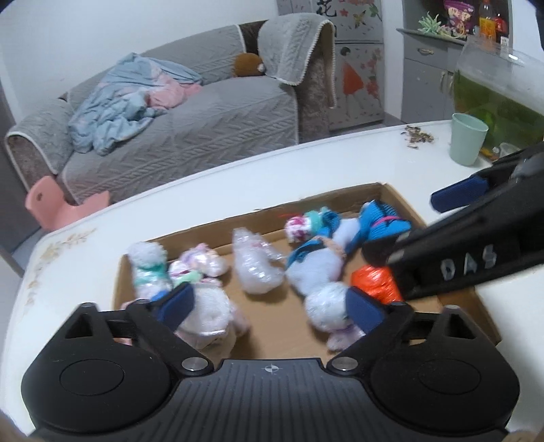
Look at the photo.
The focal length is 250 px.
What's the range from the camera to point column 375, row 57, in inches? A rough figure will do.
47 inches.
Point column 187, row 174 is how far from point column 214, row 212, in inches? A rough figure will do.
33 inches.
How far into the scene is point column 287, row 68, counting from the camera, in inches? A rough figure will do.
37 inches.
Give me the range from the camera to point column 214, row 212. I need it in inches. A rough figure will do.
14 inches.
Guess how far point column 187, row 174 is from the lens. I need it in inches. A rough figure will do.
43 inches.
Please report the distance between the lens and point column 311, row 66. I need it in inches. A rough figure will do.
38 inches.
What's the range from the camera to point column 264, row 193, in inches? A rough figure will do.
15 inches.
